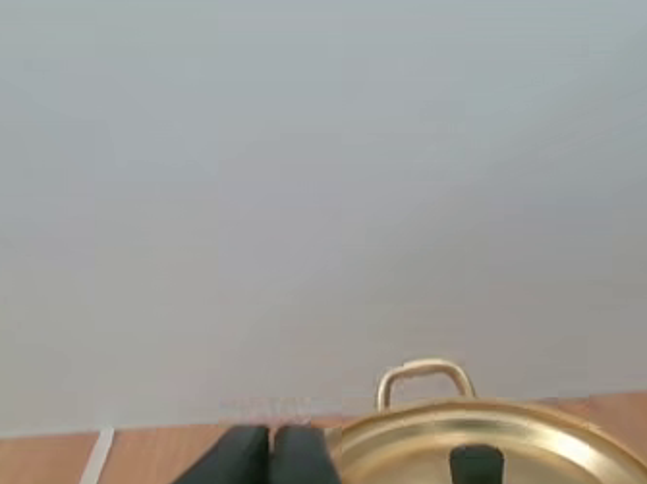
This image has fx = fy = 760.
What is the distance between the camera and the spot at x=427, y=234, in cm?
48 centimeters.
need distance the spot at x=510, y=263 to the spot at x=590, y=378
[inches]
4 inches.
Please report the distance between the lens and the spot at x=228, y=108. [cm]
45 centimeters.
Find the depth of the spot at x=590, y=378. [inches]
20 inches.
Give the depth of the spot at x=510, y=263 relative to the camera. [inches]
19 inches.
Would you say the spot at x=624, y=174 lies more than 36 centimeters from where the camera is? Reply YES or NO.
YES.
